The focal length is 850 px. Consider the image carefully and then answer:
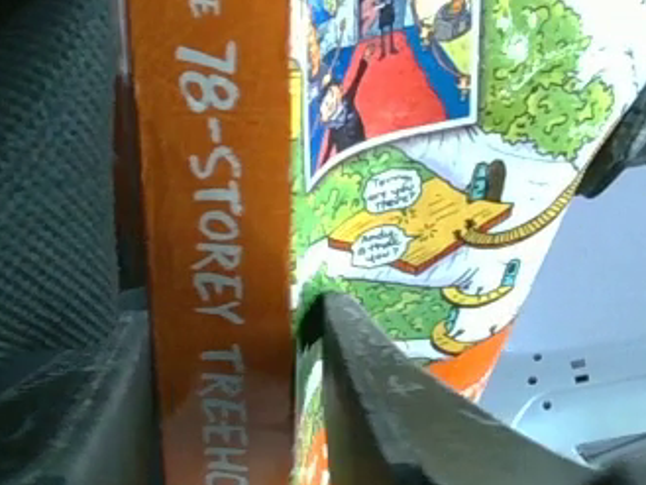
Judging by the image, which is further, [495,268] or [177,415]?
[495,268]

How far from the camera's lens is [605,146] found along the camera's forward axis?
0.538ft

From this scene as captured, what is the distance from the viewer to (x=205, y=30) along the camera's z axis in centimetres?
9.6

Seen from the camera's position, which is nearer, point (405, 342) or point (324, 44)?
point (324, 44)

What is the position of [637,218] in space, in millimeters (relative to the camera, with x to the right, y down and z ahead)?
(290, -23, 810)

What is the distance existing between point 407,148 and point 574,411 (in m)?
0.44

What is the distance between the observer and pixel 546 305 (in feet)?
2.90

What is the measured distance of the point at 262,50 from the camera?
0.320 ft

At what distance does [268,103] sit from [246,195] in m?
0.01

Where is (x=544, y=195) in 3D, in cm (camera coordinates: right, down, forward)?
(3.9, -0.8, 15.2)

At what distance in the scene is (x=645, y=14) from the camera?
14.5 centimetres

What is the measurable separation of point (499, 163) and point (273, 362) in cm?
5.2

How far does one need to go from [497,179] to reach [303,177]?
4.6 cm

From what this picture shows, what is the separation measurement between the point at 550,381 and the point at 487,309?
1.305ft

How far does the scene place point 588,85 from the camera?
0.14 metres

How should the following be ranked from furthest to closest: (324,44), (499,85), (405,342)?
(405,342), (499,85), (324,44)

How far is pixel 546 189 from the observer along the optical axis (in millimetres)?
152

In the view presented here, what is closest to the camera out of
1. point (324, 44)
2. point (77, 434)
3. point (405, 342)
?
point (77, 434)

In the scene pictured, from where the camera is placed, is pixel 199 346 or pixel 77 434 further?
pixel 199 346

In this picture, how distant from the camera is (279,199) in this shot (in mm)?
109

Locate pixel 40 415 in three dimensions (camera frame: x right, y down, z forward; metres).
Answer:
(-0.030, 0.018, 0.088)

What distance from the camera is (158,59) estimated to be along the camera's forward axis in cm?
9.8
